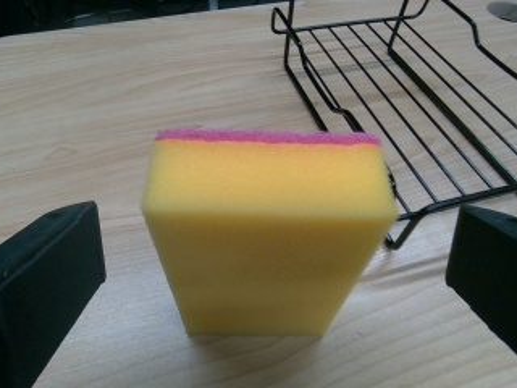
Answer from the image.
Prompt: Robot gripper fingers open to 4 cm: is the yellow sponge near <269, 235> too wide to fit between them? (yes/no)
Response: yes

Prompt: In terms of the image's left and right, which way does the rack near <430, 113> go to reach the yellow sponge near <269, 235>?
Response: left

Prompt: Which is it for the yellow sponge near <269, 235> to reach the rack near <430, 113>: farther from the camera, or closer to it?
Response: farther

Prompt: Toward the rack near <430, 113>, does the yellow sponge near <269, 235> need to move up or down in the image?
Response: up

